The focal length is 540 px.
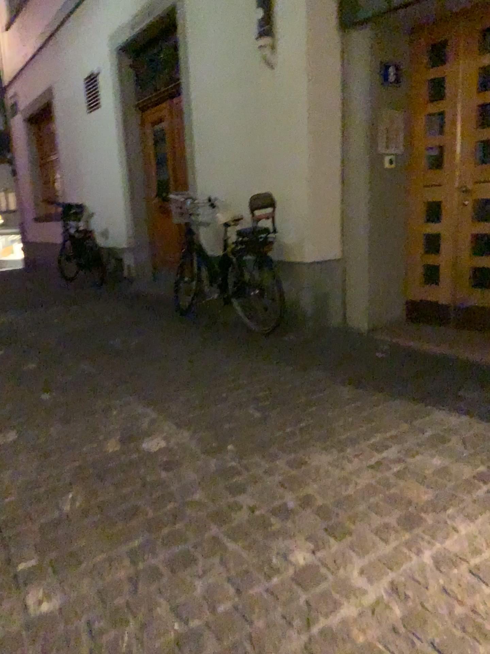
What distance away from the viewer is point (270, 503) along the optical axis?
2021 millimetres

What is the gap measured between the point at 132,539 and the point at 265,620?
582mm

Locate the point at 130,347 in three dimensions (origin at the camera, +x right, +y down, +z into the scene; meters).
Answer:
(-0.85, 0.21, 4.00)

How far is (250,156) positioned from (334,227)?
3.28 ft

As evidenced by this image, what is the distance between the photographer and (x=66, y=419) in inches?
112

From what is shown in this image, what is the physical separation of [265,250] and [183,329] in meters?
0.92

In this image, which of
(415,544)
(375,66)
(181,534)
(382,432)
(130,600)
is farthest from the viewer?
(375,66)

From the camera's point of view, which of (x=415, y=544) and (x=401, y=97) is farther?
(x=401, y=97)

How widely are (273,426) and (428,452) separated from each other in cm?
73

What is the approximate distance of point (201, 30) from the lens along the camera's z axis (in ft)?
15.8

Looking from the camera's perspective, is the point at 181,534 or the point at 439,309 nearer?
the point at 181,534

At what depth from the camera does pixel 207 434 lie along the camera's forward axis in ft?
8.52

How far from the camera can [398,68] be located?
12.6 feet

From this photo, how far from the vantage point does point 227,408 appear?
288 centimetres

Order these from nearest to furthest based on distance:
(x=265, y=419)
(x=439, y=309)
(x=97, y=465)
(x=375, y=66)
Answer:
(x=97, y=465) < (x=265, y=419) < (x=375, y=66) < (x=439, y=309)

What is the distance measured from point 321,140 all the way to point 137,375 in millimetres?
2143

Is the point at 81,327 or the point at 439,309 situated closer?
the point at 439,309

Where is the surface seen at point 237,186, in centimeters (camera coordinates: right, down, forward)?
(-6, -115, 464)

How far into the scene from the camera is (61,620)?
60.2 inches

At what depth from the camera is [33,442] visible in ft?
8.55

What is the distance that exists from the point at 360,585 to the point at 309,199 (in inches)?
116

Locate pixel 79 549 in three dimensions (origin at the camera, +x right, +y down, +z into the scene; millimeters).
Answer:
(-557, 775, 1819)

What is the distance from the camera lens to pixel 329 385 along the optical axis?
3.11 meters
